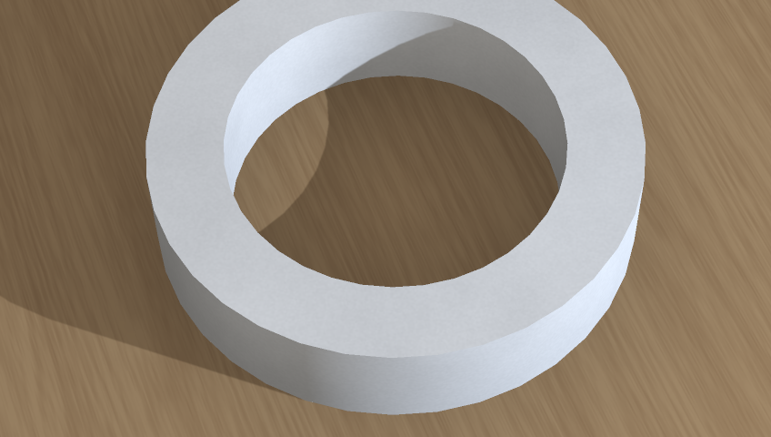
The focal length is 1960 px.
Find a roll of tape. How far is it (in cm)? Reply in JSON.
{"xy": [408, 326], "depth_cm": 40.5}
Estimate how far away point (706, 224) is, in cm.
44.8
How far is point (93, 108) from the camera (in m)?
0.469
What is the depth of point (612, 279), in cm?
42.5
